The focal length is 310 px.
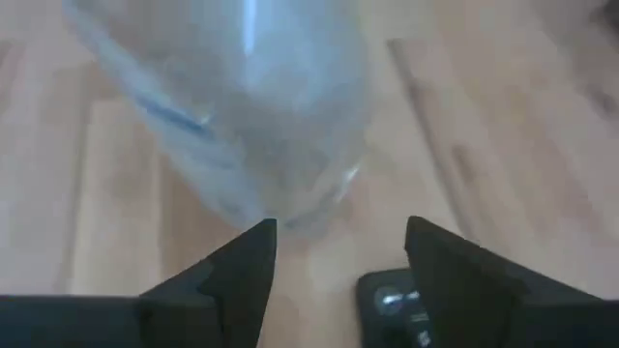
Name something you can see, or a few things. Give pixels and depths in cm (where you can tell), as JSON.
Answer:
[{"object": "black phone", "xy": [397, 304], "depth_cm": 16.1}, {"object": "clear spray bottle", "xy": [232, 106]}]

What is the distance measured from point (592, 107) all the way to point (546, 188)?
0.265 feet

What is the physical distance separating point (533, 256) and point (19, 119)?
34.6 centimetres

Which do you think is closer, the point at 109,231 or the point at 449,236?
the point at 449,236

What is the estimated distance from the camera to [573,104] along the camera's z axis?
0.731 feet

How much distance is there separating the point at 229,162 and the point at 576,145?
23.2 cm

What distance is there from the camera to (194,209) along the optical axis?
191 mm

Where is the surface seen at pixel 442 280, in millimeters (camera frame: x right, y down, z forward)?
(35, 28, 82)

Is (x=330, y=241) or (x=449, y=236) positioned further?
(x=330, y=241)

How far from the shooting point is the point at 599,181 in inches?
7.80

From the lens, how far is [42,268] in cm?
17.6

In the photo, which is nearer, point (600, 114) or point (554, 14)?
point (600, 114)

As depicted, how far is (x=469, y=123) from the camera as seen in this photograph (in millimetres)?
216

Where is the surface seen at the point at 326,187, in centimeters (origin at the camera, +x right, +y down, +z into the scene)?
(1.0, 0.7, 19.6)

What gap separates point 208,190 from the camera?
195mm

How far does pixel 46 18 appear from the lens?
0.262 m

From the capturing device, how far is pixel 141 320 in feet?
0.116

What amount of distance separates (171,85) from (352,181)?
0.147 metres
